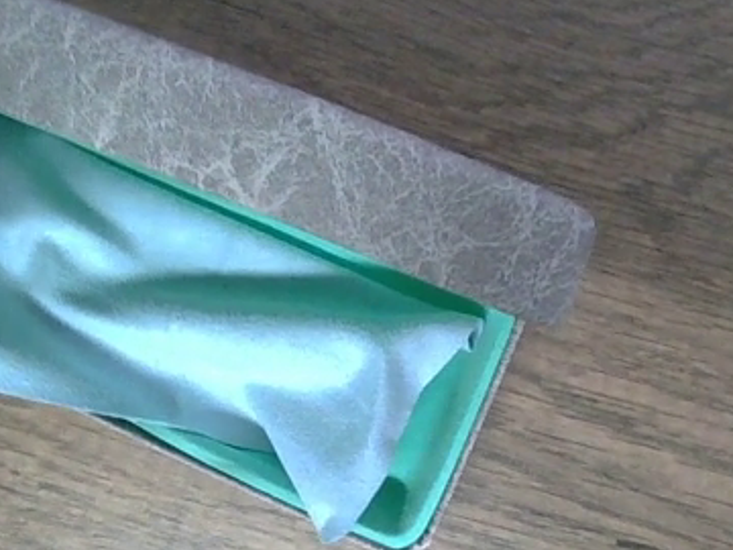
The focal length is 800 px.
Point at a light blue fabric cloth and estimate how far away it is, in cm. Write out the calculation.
Position in the image: (74, 284)
Edge pixels: (130, 417), (216, 211)
Size in pixels = sqrt((216 - 130)**2 + (417 - 211)**2) = 223 px
Actual size ~ 5.4 cm
Depth = focal length * actual size / size in pixels = 800 * 5.4 / 223 = 19.4 cm
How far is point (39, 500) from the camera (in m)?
0.205
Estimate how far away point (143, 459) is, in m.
0.201
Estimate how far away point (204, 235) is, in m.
0.189
